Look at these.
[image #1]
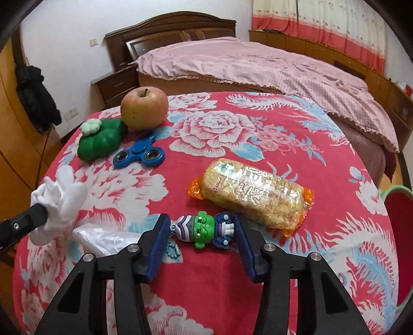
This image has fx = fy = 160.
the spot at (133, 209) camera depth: 14 centimeters
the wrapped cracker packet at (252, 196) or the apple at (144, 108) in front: the wrapped cracker packet
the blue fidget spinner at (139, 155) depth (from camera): 18 centimeters
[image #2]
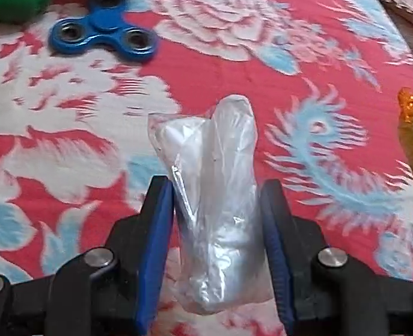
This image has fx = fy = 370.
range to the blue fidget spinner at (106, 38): 22 centimeters
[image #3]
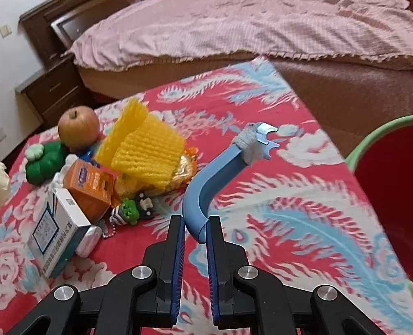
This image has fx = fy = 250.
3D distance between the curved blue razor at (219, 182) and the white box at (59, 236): 17 centimeters
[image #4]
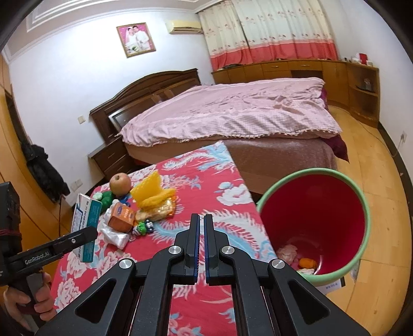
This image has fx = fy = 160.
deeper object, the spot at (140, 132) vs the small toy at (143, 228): the spot at (140, 132)
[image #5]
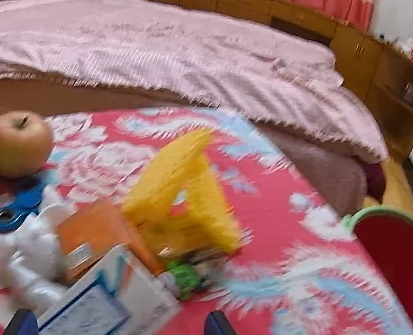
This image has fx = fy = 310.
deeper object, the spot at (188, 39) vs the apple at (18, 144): the spot at (188, 39)
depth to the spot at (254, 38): 158 centimeters
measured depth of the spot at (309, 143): 74 centimeters
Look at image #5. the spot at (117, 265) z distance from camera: 15 centimeters
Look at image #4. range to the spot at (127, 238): 29 centimeters
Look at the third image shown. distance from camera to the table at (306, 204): 21 centimeters
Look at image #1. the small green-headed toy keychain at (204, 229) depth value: 11 centimeters
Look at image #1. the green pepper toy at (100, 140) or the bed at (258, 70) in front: the green pepper toy
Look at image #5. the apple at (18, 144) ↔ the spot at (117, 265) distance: 17 centimeters
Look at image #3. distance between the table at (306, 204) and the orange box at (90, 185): 21 centimeters
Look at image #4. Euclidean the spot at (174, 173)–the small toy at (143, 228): 20 centimeters
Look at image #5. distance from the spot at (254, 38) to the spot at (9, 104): 124 centimeters
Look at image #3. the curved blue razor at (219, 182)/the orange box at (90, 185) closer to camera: the curved blue razor
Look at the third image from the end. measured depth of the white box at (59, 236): 20 centimeters
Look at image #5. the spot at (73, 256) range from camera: 17 centimeters
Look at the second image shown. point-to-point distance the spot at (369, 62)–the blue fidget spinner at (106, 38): 24 centimeters
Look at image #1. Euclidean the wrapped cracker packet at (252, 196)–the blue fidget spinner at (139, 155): 14 centimeters
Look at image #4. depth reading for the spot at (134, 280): 6 centimeters
